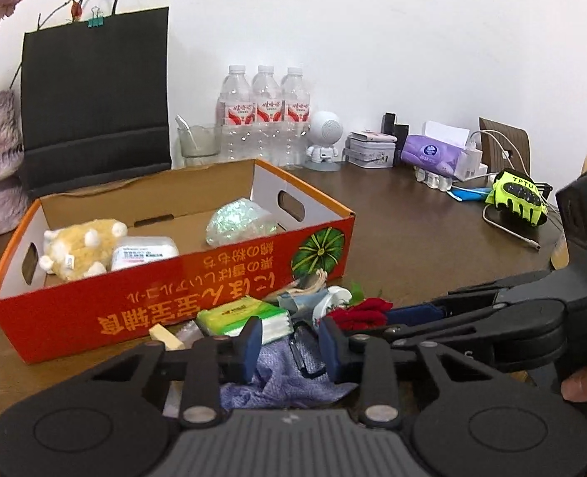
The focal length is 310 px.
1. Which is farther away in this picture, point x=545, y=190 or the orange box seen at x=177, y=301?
I think point x=545, y=190.
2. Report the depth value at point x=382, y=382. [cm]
It's about 7.1 centimeters away.
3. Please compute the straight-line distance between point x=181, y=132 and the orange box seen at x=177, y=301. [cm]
Around 42.0 centimeters, point to point.
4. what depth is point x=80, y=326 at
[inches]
The camera is 7.6 inches from point x=80, y=326.
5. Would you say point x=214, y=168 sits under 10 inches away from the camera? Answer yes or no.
No
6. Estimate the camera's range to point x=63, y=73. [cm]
I'd estimate 32.7 centimeters.
